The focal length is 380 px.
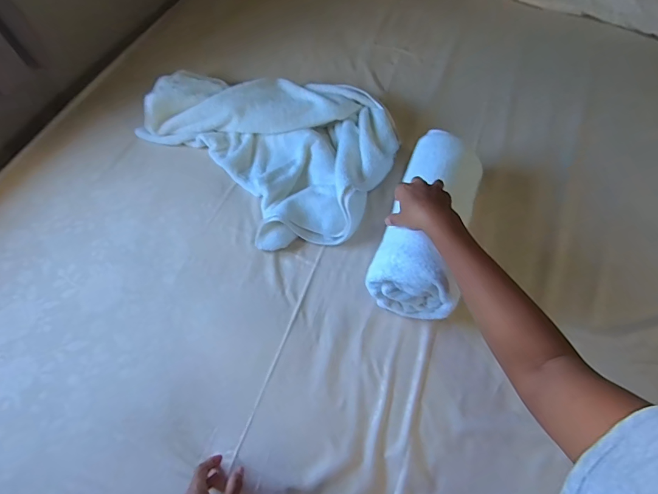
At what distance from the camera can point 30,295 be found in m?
0.648

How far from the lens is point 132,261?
681 mm

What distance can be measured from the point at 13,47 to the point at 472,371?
1.074 metres

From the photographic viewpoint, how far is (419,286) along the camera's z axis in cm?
52.4

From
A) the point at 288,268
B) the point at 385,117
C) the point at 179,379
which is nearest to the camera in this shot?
the point at 179,379

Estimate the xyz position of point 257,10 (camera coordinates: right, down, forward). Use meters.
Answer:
(-0.214, -0.706, 1.146)

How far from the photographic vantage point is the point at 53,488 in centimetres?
50.7

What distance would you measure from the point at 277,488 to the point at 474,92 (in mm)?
901

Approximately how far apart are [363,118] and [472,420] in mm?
594

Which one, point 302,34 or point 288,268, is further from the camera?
point 302,34

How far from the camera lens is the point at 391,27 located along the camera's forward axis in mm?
1085

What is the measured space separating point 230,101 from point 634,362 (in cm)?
85.7

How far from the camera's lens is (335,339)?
60.8cm

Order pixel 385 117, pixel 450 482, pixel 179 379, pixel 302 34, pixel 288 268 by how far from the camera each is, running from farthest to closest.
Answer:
pixel 302 34, pixel 385 117, pixel 288 268, pixel 179 379, pixel 450 482

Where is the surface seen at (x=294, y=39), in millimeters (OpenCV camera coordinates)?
(-95, -565, 1043)

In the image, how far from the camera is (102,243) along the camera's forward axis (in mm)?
706

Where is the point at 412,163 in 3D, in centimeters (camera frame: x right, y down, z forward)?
(15.1, -15.2, 69.9)

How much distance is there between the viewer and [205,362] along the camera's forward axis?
595 mm

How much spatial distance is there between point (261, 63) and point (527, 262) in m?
0.818

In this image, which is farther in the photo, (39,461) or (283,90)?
(283,90)

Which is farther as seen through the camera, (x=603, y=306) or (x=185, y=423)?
(x=603, y=306)

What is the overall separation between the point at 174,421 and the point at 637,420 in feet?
1.761

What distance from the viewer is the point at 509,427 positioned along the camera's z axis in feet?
1.716
